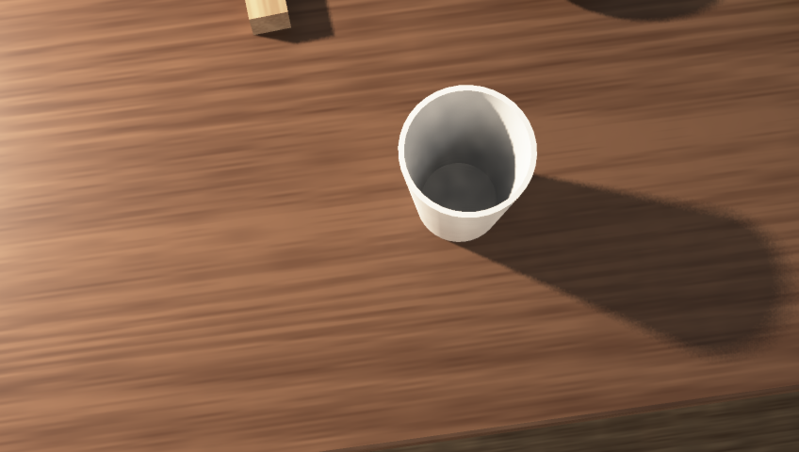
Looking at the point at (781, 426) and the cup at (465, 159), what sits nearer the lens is the cup at (465, 159).
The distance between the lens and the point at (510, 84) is 78 centimetres.
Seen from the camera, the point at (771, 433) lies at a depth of 135 centimetres.
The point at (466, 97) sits 68 centimetres from the camera.
